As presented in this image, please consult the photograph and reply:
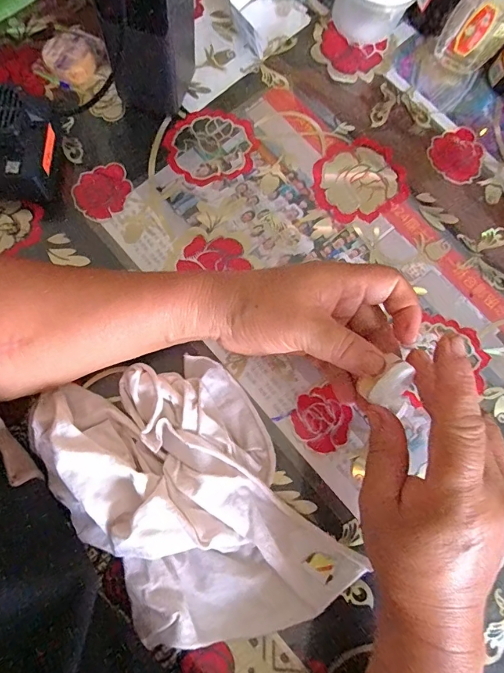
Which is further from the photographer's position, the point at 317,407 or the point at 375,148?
the point at 375,148

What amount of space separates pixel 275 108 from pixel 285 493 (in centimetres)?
31.1

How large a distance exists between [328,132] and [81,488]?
0.334 m

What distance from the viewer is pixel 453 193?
1.151ft

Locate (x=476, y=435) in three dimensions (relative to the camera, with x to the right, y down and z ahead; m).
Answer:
(0.097, 0.044, 0.185)

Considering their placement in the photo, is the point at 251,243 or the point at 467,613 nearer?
the point at 467,613

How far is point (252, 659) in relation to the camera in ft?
0.829

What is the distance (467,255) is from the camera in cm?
33.8

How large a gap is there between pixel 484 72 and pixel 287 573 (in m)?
0.440

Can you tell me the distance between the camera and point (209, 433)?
25.8 cm

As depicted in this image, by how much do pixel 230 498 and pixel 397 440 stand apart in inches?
4.14

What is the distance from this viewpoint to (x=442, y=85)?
37.6 cm

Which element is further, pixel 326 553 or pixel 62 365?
pixel 326 553

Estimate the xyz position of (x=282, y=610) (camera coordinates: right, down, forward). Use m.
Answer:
(0.018, 0.176, 0.258)

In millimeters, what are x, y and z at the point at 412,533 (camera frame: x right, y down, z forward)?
(75, 94, 198)

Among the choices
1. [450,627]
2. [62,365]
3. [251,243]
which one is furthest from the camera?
[251,243]

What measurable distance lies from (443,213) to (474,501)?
0.242 metres

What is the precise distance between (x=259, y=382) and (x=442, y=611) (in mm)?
161

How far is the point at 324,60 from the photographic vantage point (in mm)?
364

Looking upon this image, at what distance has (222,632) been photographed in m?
0.251

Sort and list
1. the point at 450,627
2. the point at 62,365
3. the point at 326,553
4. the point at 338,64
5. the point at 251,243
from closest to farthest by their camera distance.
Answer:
1. the point at 450,627
2. the point at 62,365
3. the point at 326,553
4. the point at 251,243
5. the point at 338,64

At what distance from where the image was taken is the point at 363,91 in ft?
1.191

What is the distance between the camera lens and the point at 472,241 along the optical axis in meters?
0.343
